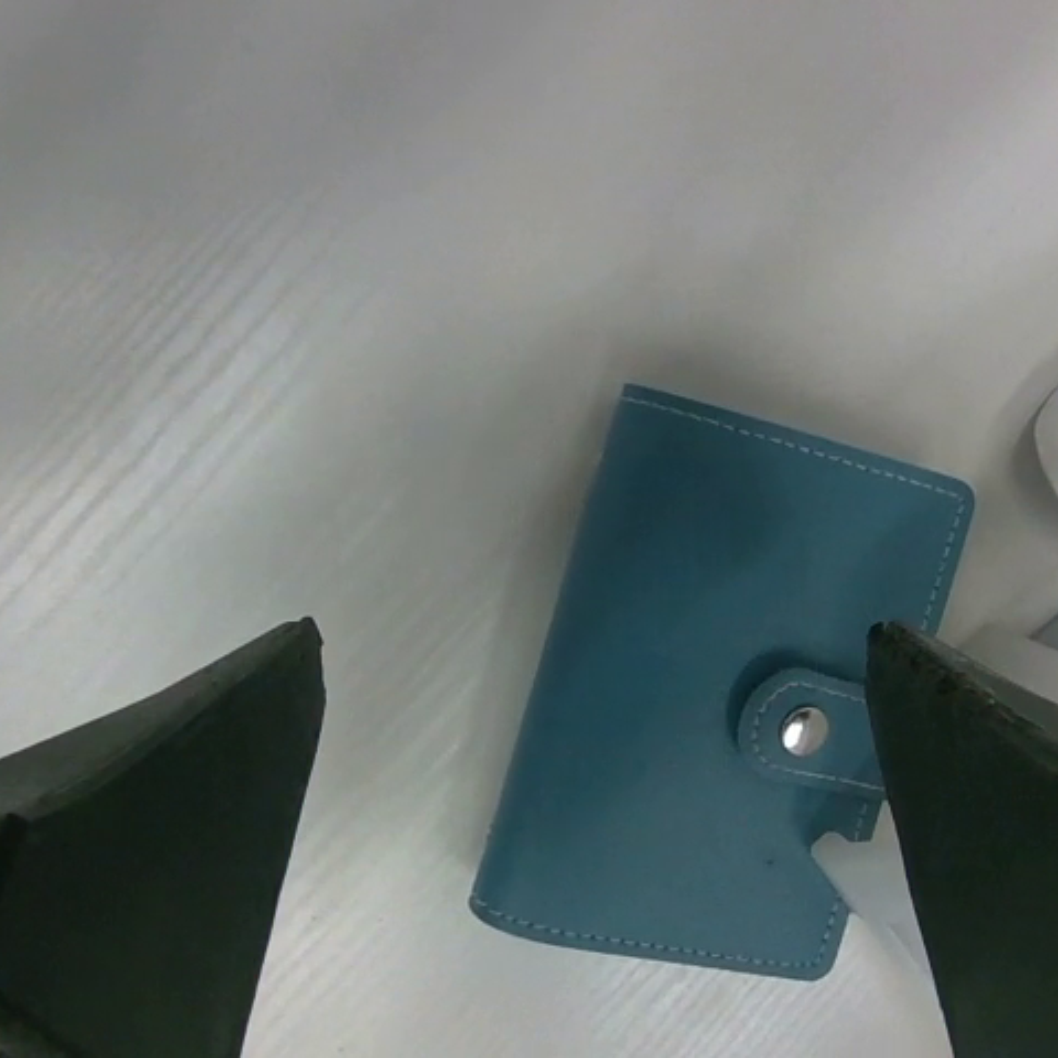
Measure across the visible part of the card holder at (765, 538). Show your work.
Real size ~ 10.3 cm
Edges: (644, 957), (801, 433)
Apparent size = sqrt((801 - 644)**2 + (957 - 433)**2) = 547 px
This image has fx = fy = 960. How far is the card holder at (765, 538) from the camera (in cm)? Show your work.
Depth = focal length * real size / apparent size = 960 * 10.3 / 547 = 18.1 cm
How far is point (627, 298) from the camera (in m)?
0.18
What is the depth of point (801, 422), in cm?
19.5
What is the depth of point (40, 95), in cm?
15.5
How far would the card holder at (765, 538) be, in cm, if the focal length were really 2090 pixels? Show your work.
Depth = focal length * real size / apparent size = 2090 * 10.3 / 547 = 39.4 cm
